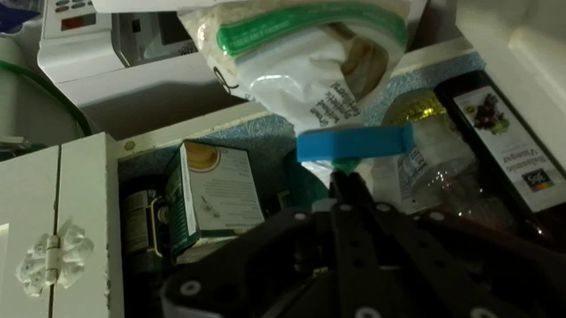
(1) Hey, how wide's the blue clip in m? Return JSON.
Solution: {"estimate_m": 0.014}
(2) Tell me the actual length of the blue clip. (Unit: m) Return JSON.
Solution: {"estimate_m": 0.054}
